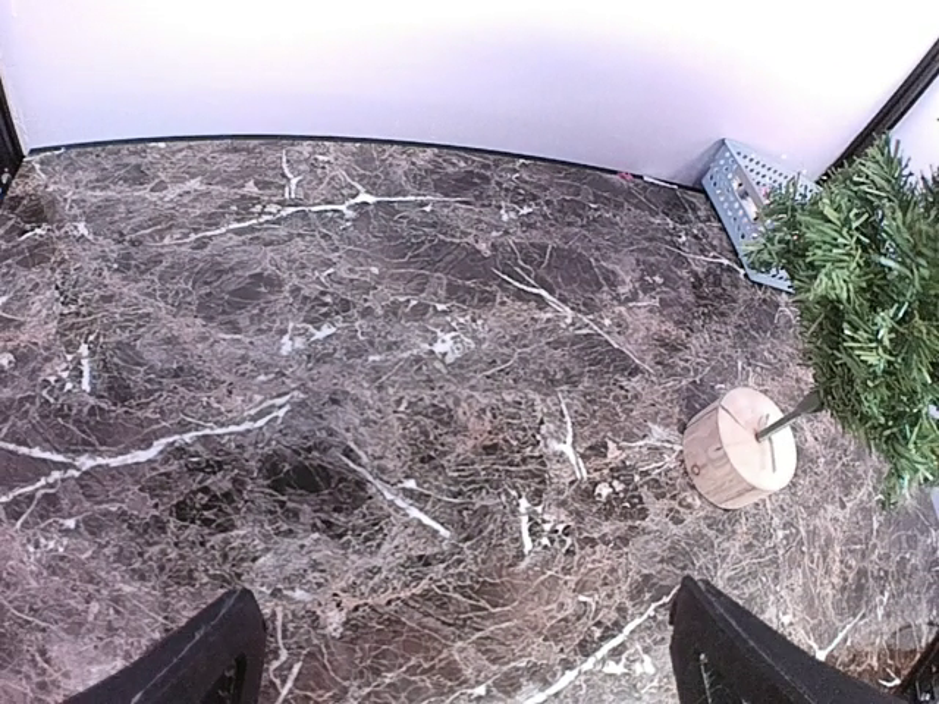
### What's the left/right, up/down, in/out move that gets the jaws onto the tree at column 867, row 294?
right 7.9 inches / up 1.4 inches / forward 5.0 inches

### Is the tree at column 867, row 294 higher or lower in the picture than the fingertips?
higher

